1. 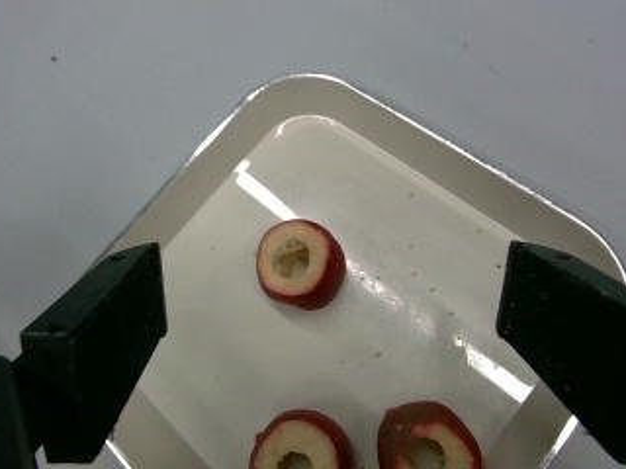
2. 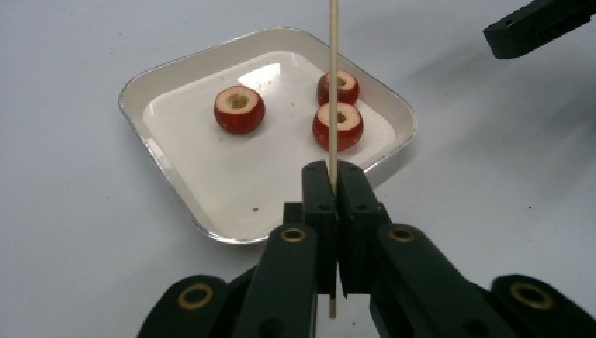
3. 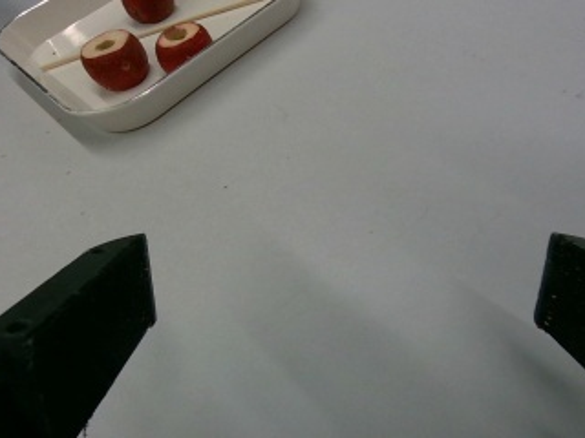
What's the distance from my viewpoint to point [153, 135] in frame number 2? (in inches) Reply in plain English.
Seen from the camera, point [153, 135] in frame number 2 lies at a depth of 7.7 inches.
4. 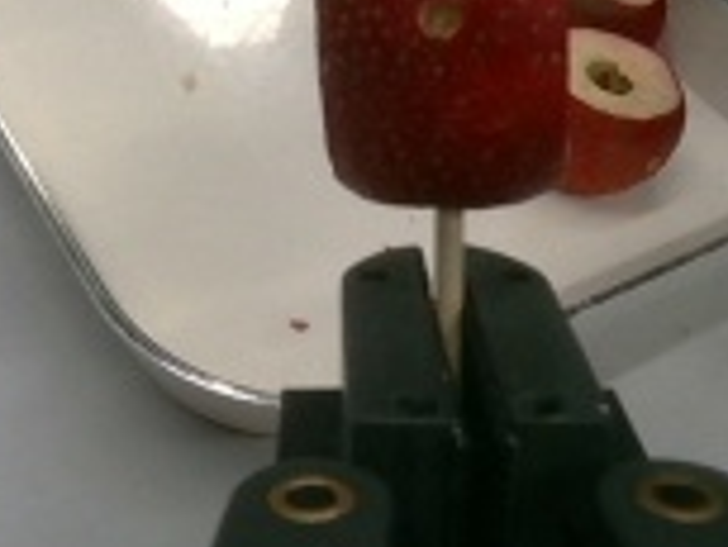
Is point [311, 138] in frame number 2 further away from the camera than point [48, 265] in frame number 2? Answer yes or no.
yes
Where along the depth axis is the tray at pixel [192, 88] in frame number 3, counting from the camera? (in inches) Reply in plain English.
Along the camera's viewing axis, the tray at pixel [192, 88] in frame number 3 is 7.8 inches out.
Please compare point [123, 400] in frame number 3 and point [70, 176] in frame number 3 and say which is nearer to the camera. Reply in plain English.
Point [123, 400] in frame number 3 and point [70, 176] in frame number 3 differ in depth, and the closer of them is point [123, 400] in frame number 3.
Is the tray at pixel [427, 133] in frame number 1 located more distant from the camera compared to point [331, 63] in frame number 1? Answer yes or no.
no
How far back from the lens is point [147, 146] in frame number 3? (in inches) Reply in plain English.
The photo places point [147, 146] in frame number 3 at a depth of 7.3 inches.
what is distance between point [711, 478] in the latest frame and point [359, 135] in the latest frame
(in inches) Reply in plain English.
The segment joining point [711, 478] in the latest frame and point [359, 135] in the latest frame has a length of 1.4 inches.
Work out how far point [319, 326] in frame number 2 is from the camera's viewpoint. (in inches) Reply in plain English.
The camera is separated from point [319, 326] in frame number 2 by 5.3 inches.
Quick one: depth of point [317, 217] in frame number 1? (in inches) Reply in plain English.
From where the picture was taken, point [317, 217] in frame number 1 is about 6.5 inches away.
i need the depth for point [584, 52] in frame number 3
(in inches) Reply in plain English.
The photo places point [584, 52] in frame number 3 at a depth of 6.4 inches.
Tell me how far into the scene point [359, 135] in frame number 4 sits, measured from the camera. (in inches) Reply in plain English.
Point [359, 135] in frame number 4 has a depth from the camera of 3.2 inches.
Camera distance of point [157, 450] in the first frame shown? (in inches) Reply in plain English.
From where the picture was taken, point [157, 450] in the first frame shown is about 5.8 inches away.
